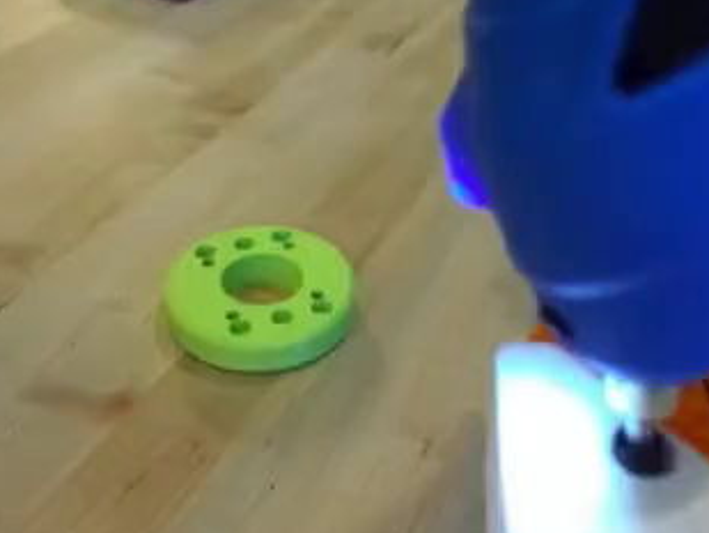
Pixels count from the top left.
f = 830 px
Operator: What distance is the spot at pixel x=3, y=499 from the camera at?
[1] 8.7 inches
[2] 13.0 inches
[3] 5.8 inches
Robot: 2
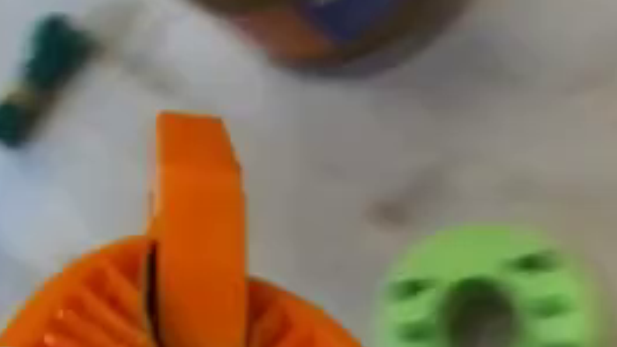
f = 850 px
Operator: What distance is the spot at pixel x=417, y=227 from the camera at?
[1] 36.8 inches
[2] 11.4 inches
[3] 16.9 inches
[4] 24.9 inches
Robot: 3
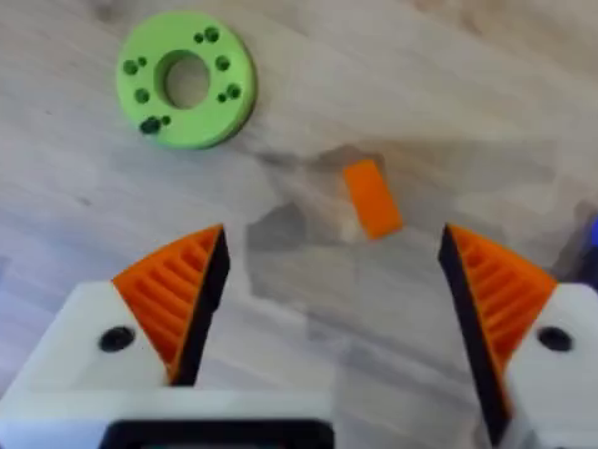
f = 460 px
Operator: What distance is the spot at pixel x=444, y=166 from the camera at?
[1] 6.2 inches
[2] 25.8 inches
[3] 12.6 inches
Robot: 3
